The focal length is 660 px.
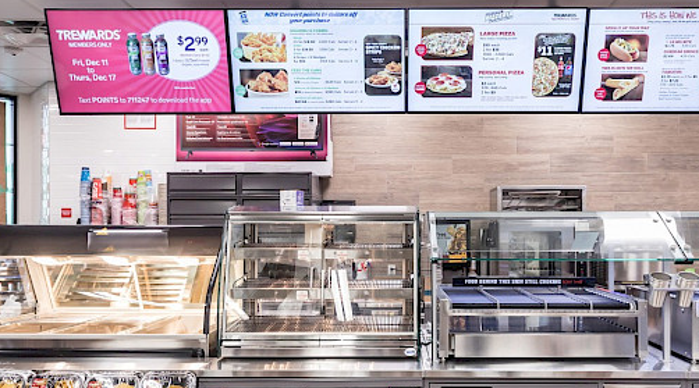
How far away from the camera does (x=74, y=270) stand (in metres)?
3.73

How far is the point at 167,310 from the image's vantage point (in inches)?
142

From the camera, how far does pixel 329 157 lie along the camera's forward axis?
5684mm

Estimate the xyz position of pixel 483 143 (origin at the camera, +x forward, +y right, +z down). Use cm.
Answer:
(605, 124, -45)

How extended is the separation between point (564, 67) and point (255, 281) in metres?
2.32

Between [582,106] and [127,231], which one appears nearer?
[127,231]

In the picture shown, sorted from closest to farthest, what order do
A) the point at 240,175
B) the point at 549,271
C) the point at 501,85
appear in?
the point at 549,271, the point at 501,85, the point at 240,175

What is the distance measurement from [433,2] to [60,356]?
3.10 metres

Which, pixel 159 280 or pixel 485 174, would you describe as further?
pixel 485 174

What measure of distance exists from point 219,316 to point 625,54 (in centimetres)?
288

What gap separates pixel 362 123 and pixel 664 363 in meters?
3.78

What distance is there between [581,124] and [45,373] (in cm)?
489

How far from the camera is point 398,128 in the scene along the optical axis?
6.08 meters

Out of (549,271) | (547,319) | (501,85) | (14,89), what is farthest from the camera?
(14,89)

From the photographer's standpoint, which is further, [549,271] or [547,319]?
[549,271]

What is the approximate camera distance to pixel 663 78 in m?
4.06

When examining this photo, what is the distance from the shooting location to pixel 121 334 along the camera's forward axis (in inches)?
121

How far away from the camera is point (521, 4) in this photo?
4506 millimetres

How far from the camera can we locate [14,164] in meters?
6.96

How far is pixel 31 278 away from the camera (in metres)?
3.64

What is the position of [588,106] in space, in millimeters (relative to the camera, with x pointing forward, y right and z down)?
(4128, 1505, -547)

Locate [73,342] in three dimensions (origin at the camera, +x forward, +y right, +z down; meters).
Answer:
(3.13, -1.29, 0.70)

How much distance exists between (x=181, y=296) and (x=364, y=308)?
105 centimetres
